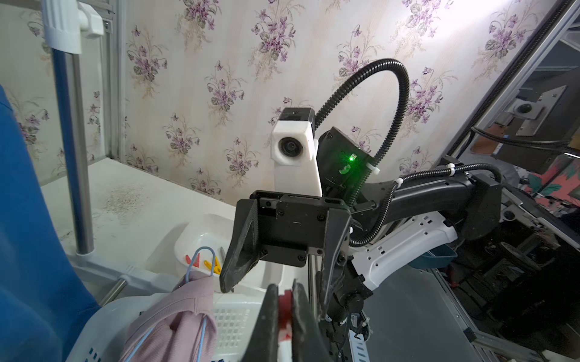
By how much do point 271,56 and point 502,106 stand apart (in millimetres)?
642

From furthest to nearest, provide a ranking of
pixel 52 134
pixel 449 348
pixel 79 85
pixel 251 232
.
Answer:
1. pixel 449 348
2. pixel 52 134
3. pixel 79 85
4. pixel 251 232

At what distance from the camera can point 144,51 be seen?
1.917 feet

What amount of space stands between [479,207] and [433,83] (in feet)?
1.276

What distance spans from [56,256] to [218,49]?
54.8 centimetres

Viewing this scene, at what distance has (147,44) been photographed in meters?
0.577

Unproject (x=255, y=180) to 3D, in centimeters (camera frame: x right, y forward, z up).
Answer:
(-11.2, 74.0, -0.7)

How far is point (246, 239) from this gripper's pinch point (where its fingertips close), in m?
0.096

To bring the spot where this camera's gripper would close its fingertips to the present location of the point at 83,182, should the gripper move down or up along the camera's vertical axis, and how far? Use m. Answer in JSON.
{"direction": "up", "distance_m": 0.045}

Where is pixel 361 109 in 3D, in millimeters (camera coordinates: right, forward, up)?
(227, 616, 196)

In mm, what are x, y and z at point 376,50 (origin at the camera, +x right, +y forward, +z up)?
(244, 552, 326)

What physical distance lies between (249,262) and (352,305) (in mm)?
338

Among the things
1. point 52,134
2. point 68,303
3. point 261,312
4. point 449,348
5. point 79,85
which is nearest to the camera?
point 261,312

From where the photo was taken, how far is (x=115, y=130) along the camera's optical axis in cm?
65.7

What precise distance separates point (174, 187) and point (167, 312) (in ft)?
1.509

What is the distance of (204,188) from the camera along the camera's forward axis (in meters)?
0.766

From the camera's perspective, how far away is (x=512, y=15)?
0.492 m

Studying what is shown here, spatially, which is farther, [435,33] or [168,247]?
[435,33]

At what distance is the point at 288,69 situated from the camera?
1.924 feet

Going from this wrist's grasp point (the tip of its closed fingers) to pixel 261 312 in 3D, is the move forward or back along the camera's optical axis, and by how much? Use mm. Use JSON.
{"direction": "back", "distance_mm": 21}

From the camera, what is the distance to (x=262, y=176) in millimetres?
730

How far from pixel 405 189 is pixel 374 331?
1.291 feet

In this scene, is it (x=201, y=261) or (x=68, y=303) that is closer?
(x=68, y=303)

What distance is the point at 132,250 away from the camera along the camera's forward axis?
1.470 ft

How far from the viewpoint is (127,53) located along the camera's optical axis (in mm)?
588

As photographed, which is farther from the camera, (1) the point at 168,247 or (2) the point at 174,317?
(1) the point at 168,247

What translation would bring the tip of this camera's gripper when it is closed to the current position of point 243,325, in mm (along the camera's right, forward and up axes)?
(-75, 260, -190)
